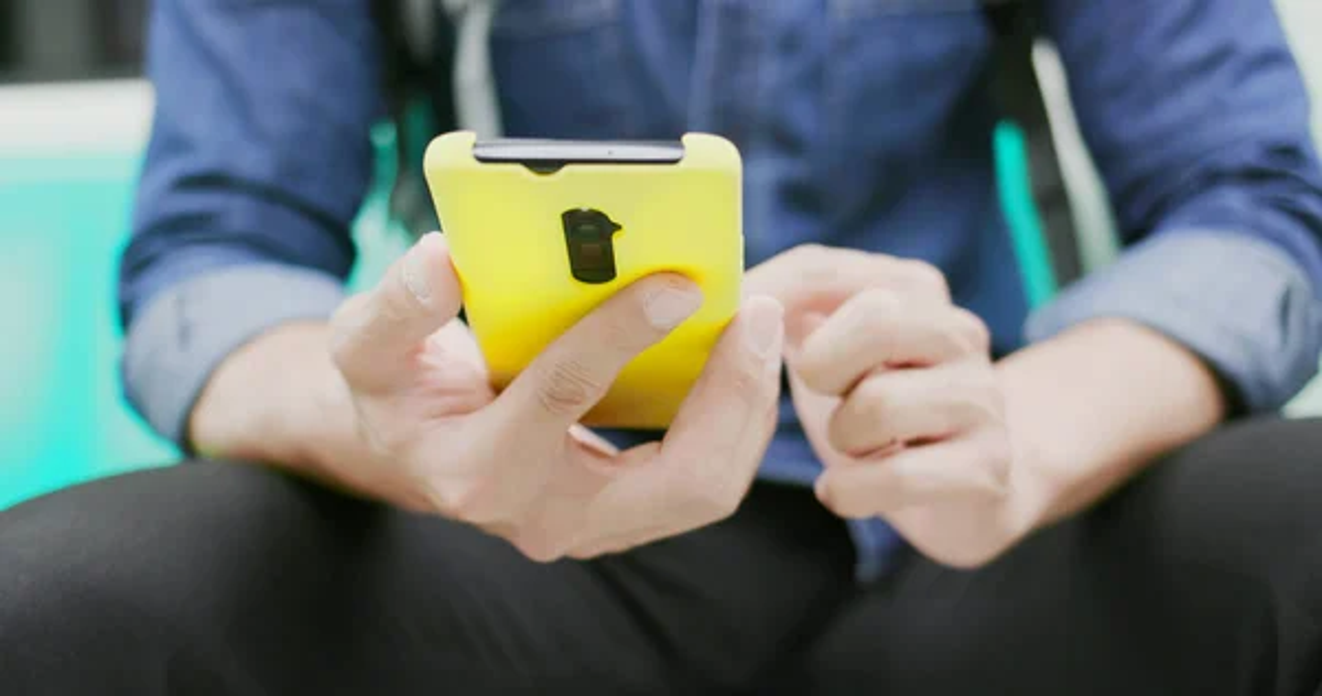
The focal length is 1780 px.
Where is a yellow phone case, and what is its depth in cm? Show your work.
Position in the image: (545, 280)
Endpoints: (441, 225), (739, 289)
Size in pixels = sqrt((739 - 441)^2 + (289 - 225)^2) = 305 px
Physical size: about 8.0 cm
Distance = focal length * physical size / size in pixels = 1780 * 8.0 / 305 = 46.7 cm
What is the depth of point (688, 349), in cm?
51.8
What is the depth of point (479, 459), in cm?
50.8
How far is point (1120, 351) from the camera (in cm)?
61.7
